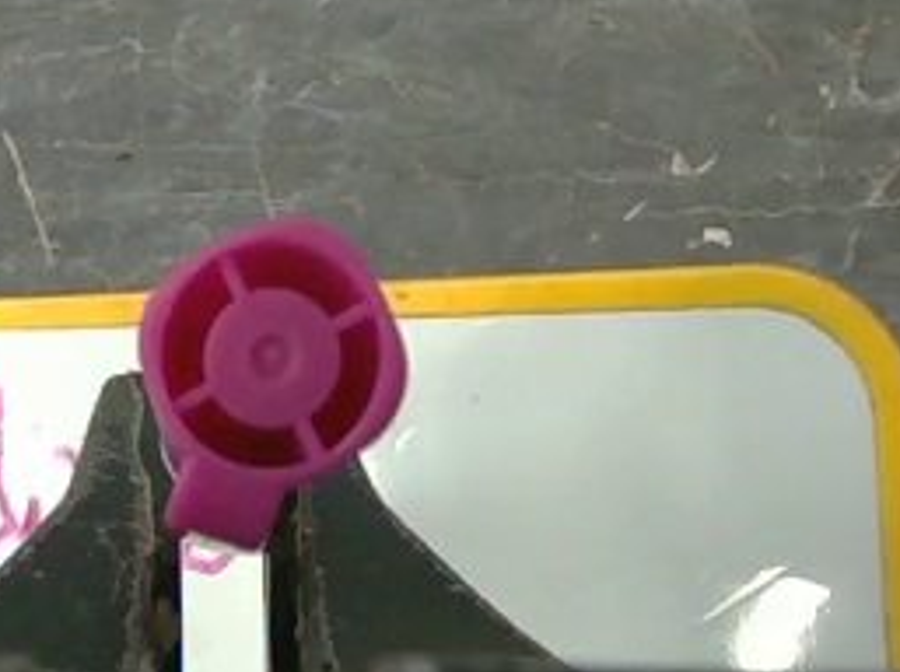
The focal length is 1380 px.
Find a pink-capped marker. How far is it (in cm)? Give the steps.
Pixel: (267, 337)
Edges: (249, 227), (296, 489)
Size in the image = √((296 − 249)² + (489 − 227)²) = 266 px
Physical size ≈ 1.8 cm
Depth = focal length × physical size ÷ size in the image = 1380 × 1.8 ÷ 266 = 9.3 cm
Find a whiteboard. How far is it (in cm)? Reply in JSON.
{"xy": [663, 460], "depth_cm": 19.7}
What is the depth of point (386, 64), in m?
0.436
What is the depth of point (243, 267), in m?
0.093
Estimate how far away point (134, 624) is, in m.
0.093
